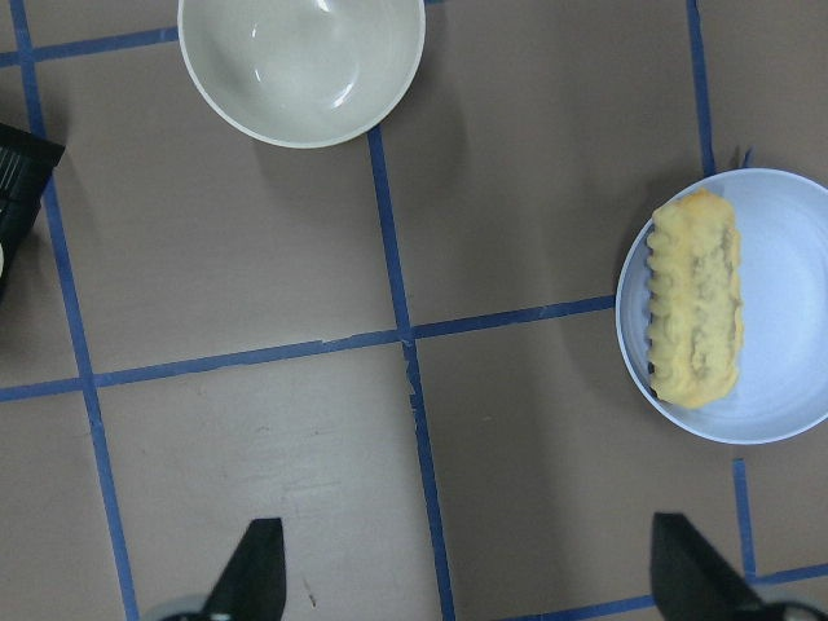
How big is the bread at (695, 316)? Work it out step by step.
True span ~ 15.0 cm
Endpoints: (695, 192), (695, 408)
Apparent span = 408 - 192 = 216 px
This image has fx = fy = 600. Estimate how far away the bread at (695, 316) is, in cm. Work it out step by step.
Distance from the camera = focal length * true span / apparent span = 600 * 15.0 / 216 = 41.7 cm
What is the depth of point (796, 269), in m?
0.455
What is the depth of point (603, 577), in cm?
47.1
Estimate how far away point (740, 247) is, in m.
0.449
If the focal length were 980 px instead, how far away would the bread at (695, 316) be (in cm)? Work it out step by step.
Distance from the camera = focal length * true span / apparent span = 980 * 15.0 / 216 = 68.1 cm
